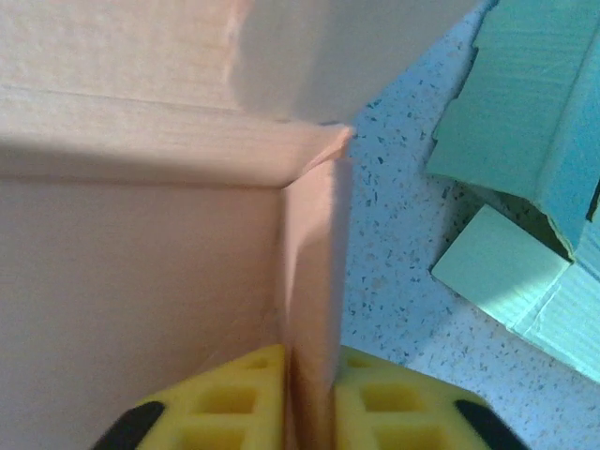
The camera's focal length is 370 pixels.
<question>Find the distance between the point at [582, 289] and the point at [112, 374].
Options: 0.181 m | 0.107 m | 0.037 m | 0.063 m</question>
<answer>0.181 m</answer>
<question>Can you measure the point at [122, 255] to the point at [255, 352]?
Options: 0.097 m | 0.051 m | 0.027 m | 0.186 m</question>
<answer>0.051 m</answer>
<question>What's the depth of the point at [397, 94] in this frame?
Options: 0.252 m | 0.137 m</question>
<answer>0.137 m</answer>
<question>Distance of the point at [577, 295] from camera < 0.1 m?
Options: Yes | No</question>
<answer>No</answer>
<question>Which has the larger distance to the camera, the point at [255, 352] or the point at [582, 289]?
Options: the point at [582, 289] | the point at [255, 352]</question>
<answer>the point at [582, 289]</answer>
